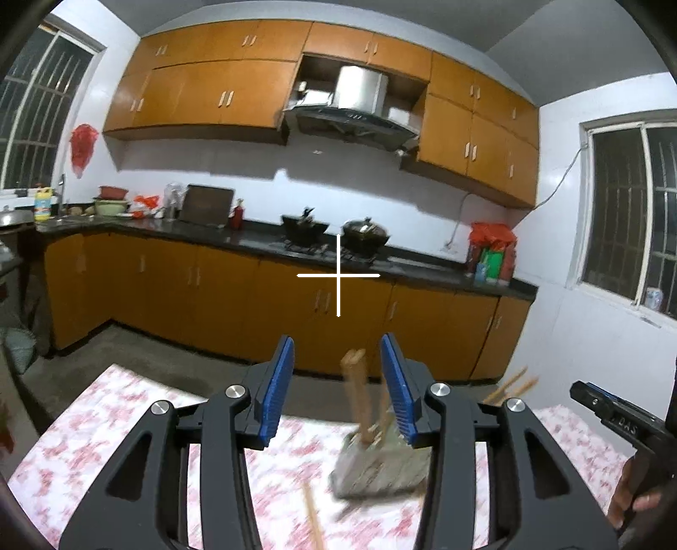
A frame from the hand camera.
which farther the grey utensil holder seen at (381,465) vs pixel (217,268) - Pixel (217,268)
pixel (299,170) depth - 1.84 meters
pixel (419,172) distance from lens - 1.84 meters
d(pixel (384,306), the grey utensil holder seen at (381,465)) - 1.27 meters
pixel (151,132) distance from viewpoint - 1.44 meters
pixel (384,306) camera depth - 1.50 meters
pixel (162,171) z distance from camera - 1.73 meters
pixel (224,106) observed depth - 1.34 meters
